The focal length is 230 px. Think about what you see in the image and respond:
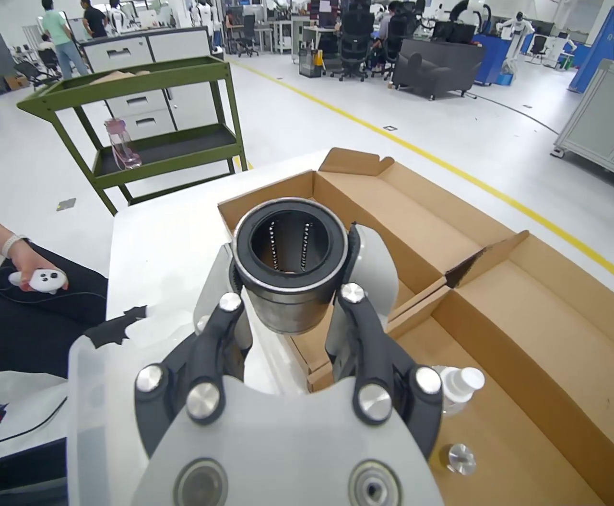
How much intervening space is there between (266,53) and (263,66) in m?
1.222

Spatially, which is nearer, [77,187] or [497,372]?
[497,372]

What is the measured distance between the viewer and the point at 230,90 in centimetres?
97.2

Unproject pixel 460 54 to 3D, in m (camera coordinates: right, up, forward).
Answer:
(1.949, 2.260, 2.525)

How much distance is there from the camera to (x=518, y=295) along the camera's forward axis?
0.972 feet

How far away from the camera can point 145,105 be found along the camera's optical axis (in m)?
1.648

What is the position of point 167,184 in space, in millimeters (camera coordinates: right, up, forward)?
(-1003, 448, 1751)

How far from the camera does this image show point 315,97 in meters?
3.084

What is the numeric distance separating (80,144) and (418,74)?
4.164m

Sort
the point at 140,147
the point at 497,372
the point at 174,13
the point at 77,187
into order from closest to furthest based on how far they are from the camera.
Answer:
1. the point at 497,372
2. the point at 140,147
3. the point at 77,187
4. the point at 174,13

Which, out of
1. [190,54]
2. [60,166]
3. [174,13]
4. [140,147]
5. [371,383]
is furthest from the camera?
[174,13]

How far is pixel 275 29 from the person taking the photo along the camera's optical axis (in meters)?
5.013

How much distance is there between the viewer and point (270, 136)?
2.251 m

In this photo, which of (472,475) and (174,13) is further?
(174,13)

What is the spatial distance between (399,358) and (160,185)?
2056mm

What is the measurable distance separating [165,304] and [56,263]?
0.468 metres

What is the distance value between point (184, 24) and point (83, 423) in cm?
667.1

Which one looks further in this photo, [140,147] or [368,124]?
[368,124]

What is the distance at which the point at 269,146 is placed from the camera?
6.859 ft

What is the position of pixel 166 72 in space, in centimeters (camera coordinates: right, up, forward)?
(-47.9, 62.3, 80.3)

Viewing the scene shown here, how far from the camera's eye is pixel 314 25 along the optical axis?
3.903 metres

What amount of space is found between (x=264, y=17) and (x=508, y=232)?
6.890 metres

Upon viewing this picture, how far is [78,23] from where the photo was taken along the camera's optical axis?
3.278m
